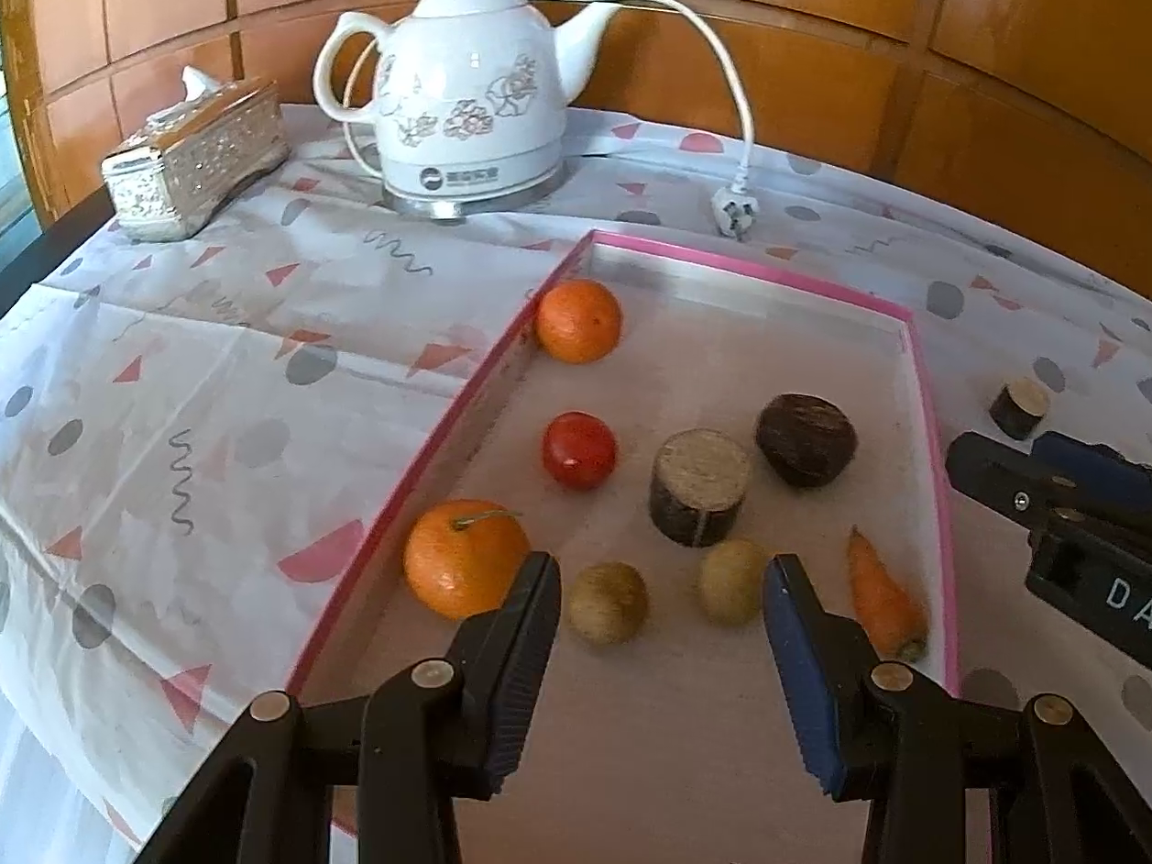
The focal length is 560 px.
Q: Order the carrot at pixel (884, 596) and the small cut cylinder at pixel (1018, 405) by distance to the camera: which is closest?
[A] the carrot
[B] the small cut cylinder
A: A
Q: Order the white floral kettle at pixel (470, 100) and the red tomato at pixel (580, 448) by distance to the camera: which is closest?
[A] the white floral kettle
[B] the red tomato
A: B
Q: Order the pink-rimmed tray at pixel (927, 420) and the cut brown cylinder at pixel (698, 486) by distance to the camera: which is closest?
[A] the pink-rimmed tray
[B] the cut brown cylinder
A: B
Q: I'd like to know the distance between the red tomato at pixel (580, 448) and the pink-rimmed tray at pixel (927, 420).
[A] 4.0 cm
[B] 7.8 cm
[C] 28.7 cm
[D] 14.9 cm
A: D
Q: Can you estimate how wide the cut brown cylinder at pixel (698, 486) actually is?
[A] 3.3 cm
[B] 2.2 cm
[C] 1.1 cm
[D] 1.5 cm
A: A
